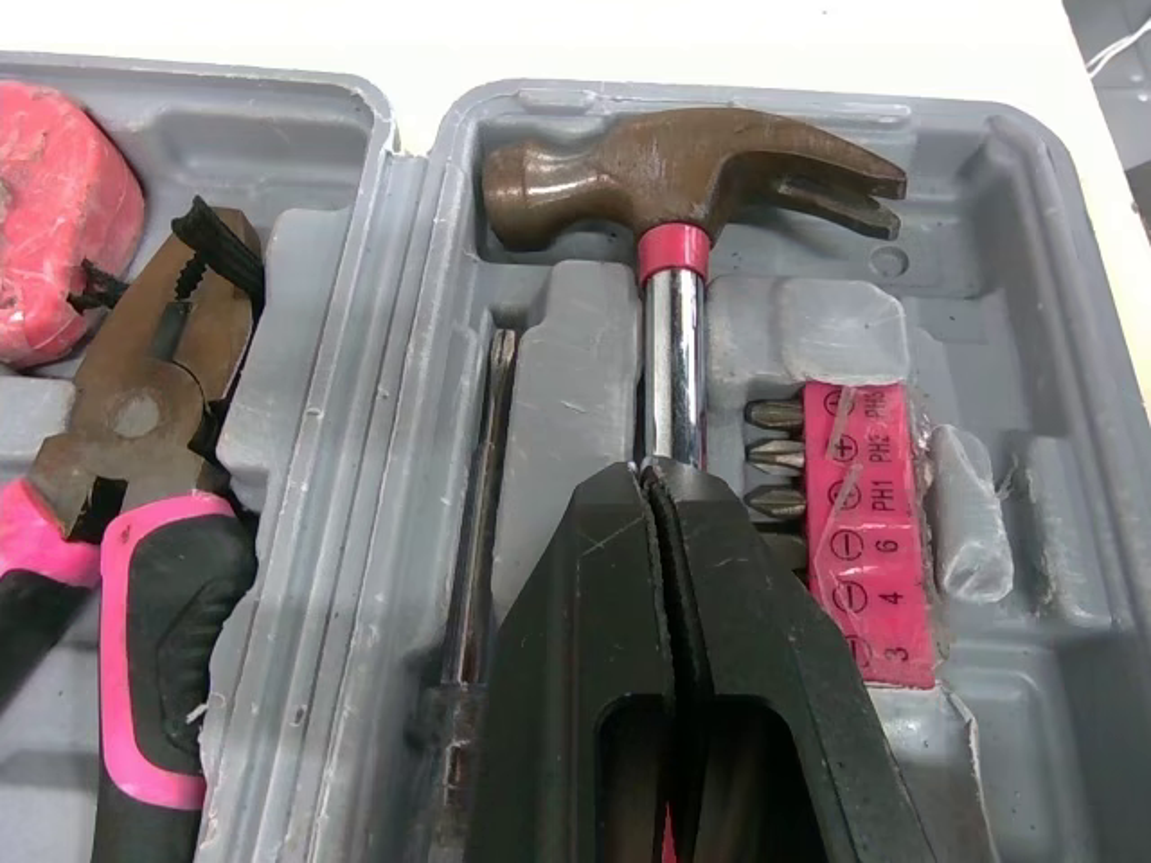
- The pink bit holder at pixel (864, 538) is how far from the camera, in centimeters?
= 10.3
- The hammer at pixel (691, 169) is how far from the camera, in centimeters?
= 12.8
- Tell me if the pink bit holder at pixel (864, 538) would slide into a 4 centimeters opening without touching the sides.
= yes
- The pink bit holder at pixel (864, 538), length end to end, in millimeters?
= 45
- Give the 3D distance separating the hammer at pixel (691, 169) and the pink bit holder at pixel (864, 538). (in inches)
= 2.8
